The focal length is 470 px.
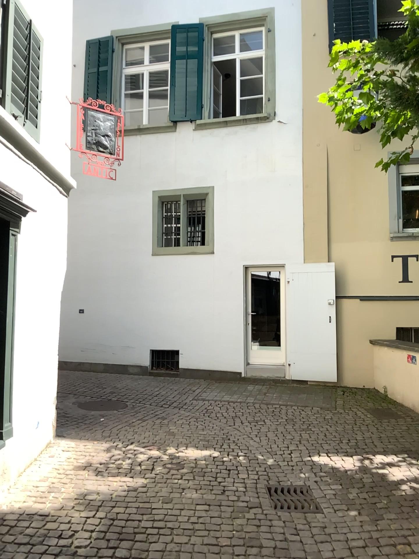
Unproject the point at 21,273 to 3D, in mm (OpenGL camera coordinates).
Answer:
(-1708, 45, -4215)

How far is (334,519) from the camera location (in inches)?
134

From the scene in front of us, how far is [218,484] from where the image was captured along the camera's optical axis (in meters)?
3.99

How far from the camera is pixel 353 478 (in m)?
4.18

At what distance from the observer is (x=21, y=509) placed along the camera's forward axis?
11.0 ft

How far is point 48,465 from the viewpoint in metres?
4.22

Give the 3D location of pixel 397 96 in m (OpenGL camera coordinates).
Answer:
(1.59, 1.55, -3.97)

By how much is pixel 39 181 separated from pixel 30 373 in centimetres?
182

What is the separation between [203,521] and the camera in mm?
3316

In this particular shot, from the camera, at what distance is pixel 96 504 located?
3.49 meters

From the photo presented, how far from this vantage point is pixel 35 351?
4375 mm

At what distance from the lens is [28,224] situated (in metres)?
4.23

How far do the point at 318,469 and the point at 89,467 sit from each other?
6.99 ft

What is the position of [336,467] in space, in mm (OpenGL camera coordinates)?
(1201, -1809, -4445)
